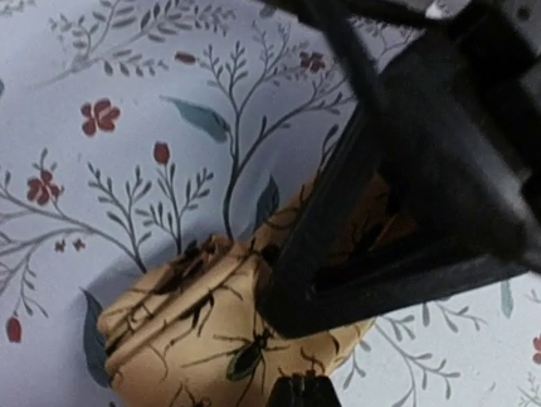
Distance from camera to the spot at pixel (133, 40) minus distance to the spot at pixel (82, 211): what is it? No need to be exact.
3 cm.
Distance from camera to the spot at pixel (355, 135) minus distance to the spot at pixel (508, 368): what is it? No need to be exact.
-6 cm.
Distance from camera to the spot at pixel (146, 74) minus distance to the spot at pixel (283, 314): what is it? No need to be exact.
5 cm.
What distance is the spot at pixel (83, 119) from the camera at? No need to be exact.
15 cm.
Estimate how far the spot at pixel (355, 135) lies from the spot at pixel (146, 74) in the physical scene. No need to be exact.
10 cm.
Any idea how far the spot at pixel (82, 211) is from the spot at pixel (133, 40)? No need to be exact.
8 cm.
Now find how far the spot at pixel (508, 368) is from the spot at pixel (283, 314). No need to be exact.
12 cm.
